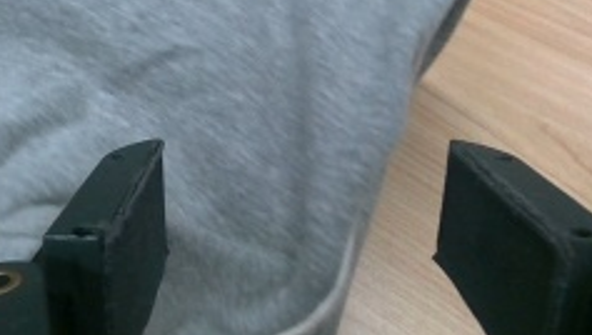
### Need the farther of the surface at (375, 298) and the surface at (168, 248) from the camera.
surface at (375, 298)

### Do you think the surface at (191, 68) or the surface at (400, 278) is closer to the camera?
surface at (191, 68)

### Find the depth of the surface at (480, 186). Report lengths in mm. Leave out the unit.
91

### Depth to the surface at (555, 253), please. Report lengths in mm. Leave out the unit.
73

### At what distance from the camera does the surface at (141, 241) appear? Report lengths in mm. Leave out the unit.
81

